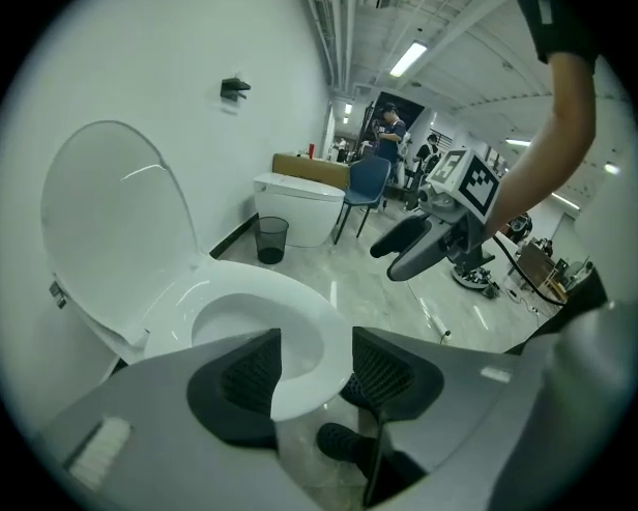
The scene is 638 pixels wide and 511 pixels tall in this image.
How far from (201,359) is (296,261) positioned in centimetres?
109.0

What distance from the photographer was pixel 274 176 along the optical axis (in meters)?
1.142

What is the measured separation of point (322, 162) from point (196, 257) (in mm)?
1479

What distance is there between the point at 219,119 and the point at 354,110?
15.356 feet

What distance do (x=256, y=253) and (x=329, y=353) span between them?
3.273ft

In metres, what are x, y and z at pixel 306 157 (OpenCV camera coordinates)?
(-0.142, -1.077, 1.532)

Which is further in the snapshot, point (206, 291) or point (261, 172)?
point (261, 172)

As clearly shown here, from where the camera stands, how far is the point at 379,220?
6.955 ft

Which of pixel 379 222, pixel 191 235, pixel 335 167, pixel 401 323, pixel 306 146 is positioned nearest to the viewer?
pixel 191 235

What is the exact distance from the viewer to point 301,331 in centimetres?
37.9

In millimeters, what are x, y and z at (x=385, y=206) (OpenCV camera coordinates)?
(1206, -877, 2619)

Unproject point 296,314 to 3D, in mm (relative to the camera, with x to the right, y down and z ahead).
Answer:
(-56, 150, 382)

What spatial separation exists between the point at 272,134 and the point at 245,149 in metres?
0.500

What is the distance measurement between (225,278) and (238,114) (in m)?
1.079

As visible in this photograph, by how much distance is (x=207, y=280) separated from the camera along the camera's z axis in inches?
14.51

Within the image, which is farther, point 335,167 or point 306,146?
point 306,146

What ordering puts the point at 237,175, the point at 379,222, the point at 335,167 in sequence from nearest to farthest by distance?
the point at 237,175 < the point at 335,167 < the point at 379,222

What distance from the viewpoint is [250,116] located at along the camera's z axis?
0.857m

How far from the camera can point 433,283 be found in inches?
46.22

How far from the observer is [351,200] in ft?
3.976

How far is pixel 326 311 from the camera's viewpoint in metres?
0.368

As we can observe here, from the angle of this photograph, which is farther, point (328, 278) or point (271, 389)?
point (328, 278)

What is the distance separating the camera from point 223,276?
15.52 inches
